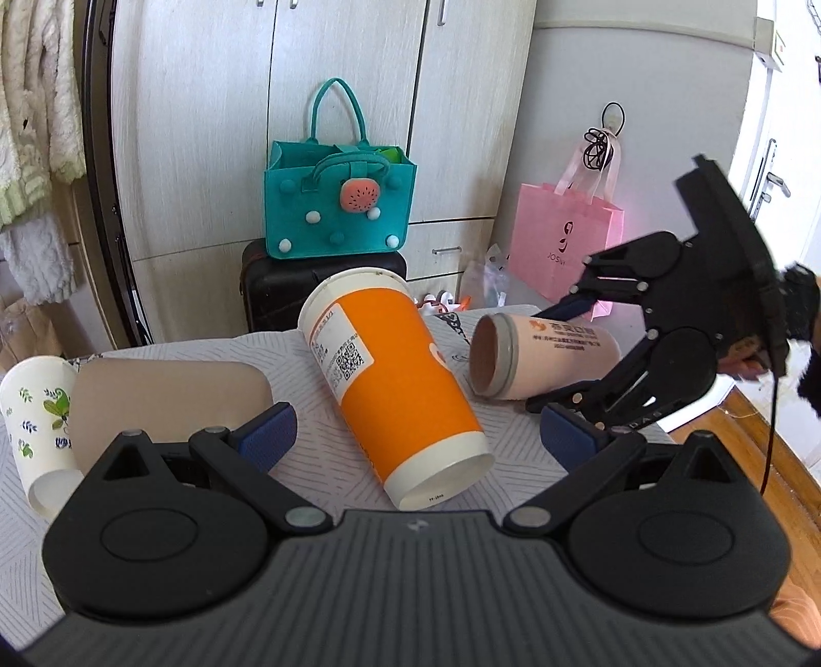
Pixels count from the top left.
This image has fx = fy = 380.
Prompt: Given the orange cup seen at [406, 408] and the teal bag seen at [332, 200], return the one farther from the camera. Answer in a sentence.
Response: The teal bag is farther.

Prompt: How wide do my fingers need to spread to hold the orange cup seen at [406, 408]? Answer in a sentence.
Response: My estimate is 6.3 centimeters.

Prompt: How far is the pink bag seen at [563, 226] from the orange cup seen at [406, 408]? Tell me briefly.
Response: Best guess: 77.9 centimeters.

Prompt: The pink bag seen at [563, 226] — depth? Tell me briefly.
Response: Looks like 82.9 centimeters.

